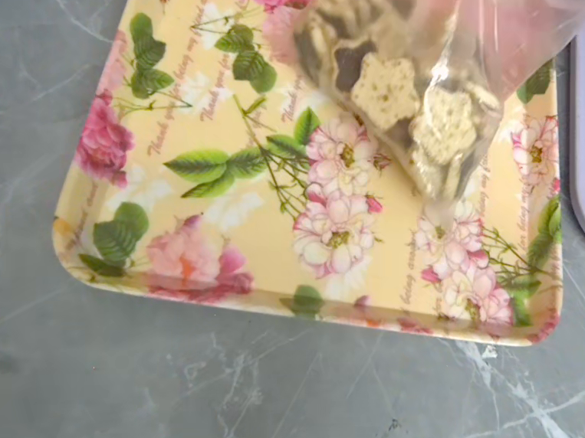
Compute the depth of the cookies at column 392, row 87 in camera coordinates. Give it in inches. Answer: 8.7in
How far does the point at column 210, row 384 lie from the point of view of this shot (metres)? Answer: 0.218m
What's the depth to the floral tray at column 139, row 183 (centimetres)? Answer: 23.6cm
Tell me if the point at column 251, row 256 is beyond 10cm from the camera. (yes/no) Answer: yes
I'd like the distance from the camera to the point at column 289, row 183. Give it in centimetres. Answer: 23.9cm
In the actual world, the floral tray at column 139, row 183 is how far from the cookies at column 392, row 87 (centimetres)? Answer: 11.3cm
